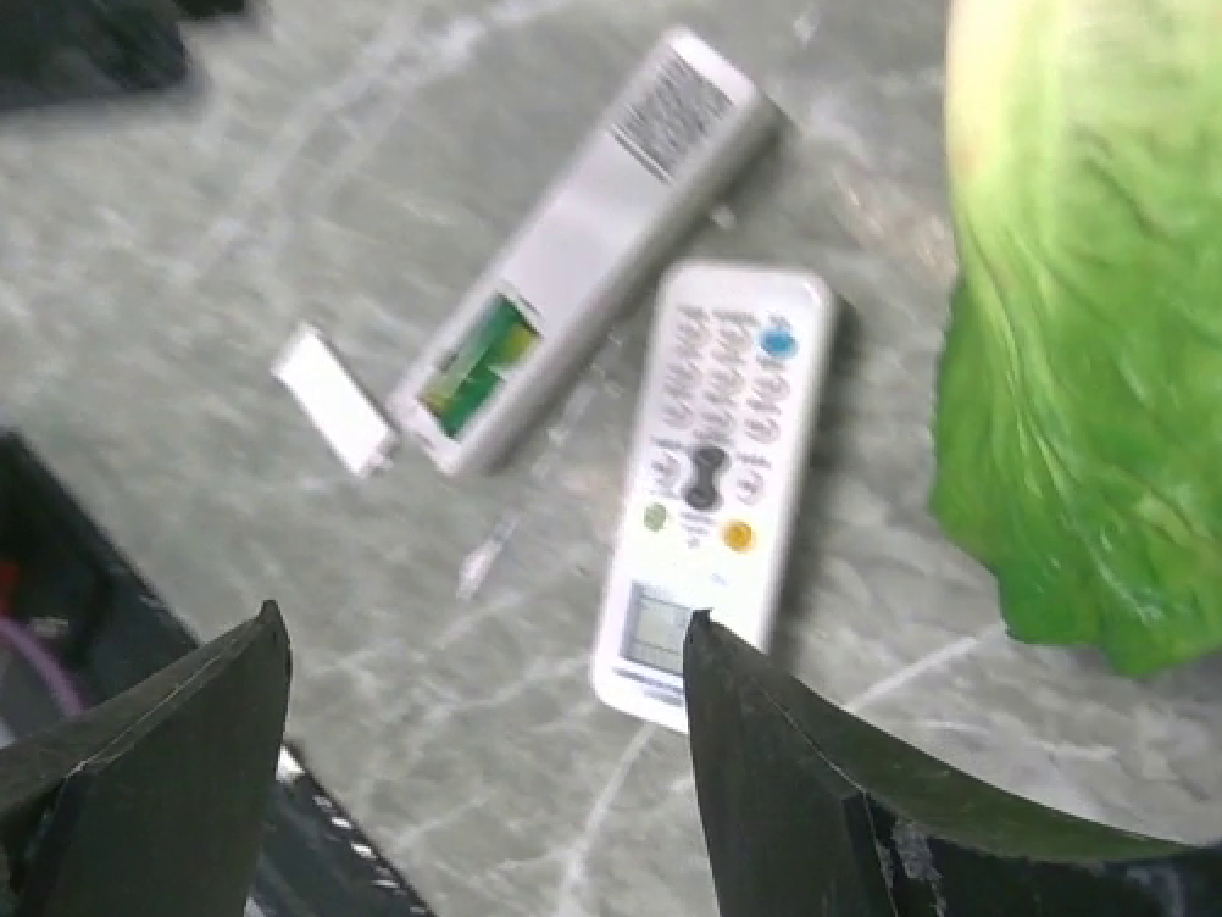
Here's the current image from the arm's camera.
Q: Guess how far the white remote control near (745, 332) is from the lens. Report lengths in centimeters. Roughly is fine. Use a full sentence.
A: The white remote control near (745, 332) appears at a camera distance of 26 centimeters.
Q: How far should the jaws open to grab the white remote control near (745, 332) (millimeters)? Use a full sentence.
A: The real width of the white remote control near (745, 332) is roughly 49 millimeters.
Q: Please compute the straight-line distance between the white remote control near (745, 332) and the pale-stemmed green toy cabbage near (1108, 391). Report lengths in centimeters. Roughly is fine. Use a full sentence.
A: The direct distance between the white remote control near (745, 332) and the pale-stemmed green toy cabbage near (1108, 391) works out to 11 centimeters.
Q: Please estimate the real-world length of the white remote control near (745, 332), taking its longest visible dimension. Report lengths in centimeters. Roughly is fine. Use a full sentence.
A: The maximum extent of the white remote control near (745, 332) is roughly 13 centimeters.
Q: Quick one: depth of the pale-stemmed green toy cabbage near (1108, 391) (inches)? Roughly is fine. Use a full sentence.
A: The pale-stemmed green toy cabbage near (1108, 391) lies at roughly 6 inches from the camera.
